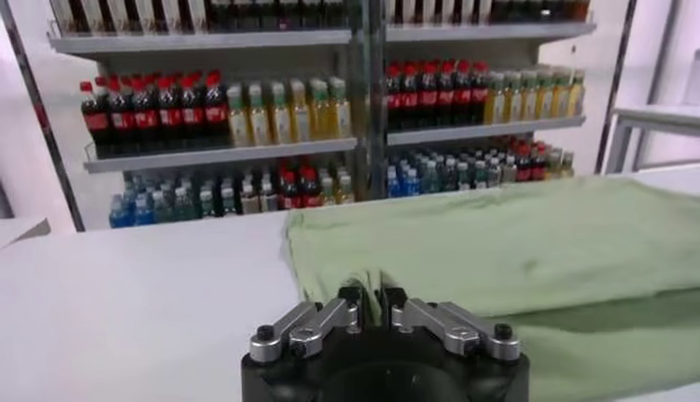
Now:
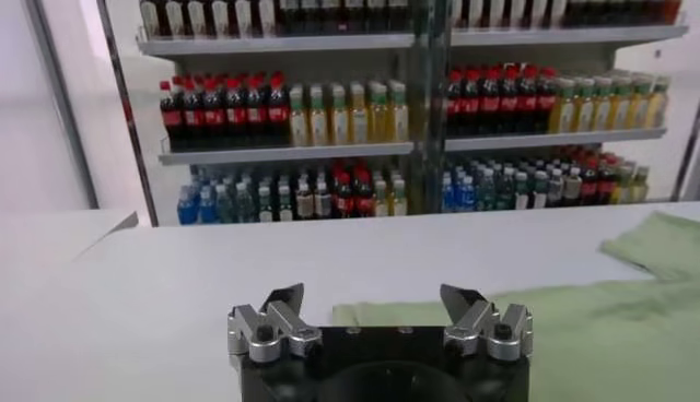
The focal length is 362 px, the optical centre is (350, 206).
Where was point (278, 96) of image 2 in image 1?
[215, 95]
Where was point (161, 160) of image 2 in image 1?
[86, 167]
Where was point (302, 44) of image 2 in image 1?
[236, 40]
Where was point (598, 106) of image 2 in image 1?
[526, 97]
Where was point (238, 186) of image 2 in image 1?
[178, 191]
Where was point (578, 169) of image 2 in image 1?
[513, 158]
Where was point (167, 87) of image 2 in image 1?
[89, 89]
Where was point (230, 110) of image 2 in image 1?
[163, 111]
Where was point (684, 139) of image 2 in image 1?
[600, 125]
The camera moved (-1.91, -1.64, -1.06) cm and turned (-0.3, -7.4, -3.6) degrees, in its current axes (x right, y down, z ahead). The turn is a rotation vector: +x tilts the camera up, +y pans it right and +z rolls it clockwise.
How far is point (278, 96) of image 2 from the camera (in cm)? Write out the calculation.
In image 1: (215, 95)
Lens distortion: small
With the camera's turn undone = (215, 95) rotated by (0.3, 7.4, 3.6) degrees = (273, 91)
Shift in x = 273 - 278 = -5 px, too small to triangulate
Depth: about 123.4 cm
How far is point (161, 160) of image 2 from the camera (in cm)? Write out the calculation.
In image 1: (86, 167)
Lens distortion: small
With the camera's turn undone = (86, 167) rotated by (0.3, 7.4, 3.6) degrees = (154, 154)
Shift in x = 154 - 161 = -7 px, too small to triangulate
Depth: about 126.7 cm
